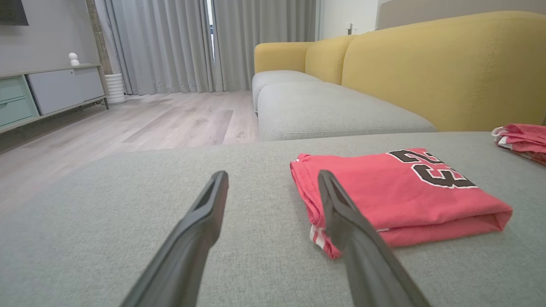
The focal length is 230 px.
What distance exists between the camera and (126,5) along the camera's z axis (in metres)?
3.083

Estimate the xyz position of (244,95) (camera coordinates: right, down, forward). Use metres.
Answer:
(-0.389, -0.788, 3.163)

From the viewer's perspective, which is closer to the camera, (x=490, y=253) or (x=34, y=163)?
(x=490, y=253)

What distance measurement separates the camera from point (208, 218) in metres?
0.079

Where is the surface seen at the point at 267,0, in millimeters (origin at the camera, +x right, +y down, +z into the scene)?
(-81, -2130, 3207)

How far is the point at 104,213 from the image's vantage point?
277 mm

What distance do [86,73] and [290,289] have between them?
114.65 inches

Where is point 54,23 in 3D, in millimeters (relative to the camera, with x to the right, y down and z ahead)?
(-2196, -1316, 2205)

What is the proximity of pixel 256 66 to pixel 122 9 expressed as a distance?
212.6 cm

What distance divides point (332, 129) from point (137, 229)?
1.888ft

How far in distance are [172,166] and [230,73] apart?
135.19 inches

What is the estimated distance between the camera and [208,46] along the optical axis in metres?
3.386

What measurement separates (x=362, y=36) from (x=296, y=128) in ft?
3.547

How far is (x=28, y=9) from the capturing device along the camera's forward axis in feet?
6.252

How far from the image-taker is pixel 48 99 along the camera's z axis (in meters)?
1.767

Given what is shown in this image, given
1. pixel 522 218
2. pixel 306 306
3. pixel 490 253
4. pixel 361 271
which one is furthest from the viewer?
pixel 522 218

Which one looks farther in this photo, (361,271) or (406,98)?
(406,98)

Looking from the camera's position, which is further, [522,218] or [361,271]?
[522,218]

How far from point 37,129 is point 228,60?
241.2 centimetres

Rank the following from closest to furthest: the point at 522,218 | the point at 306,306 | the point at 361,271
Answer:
the point at 361,271 → the point at 306,306 → the point at 522,218

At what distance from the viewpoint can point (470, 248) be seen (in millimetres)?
218

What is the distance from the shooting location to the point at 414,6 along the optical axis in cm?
132.1

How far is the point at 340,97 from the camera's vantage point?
39.84 inches
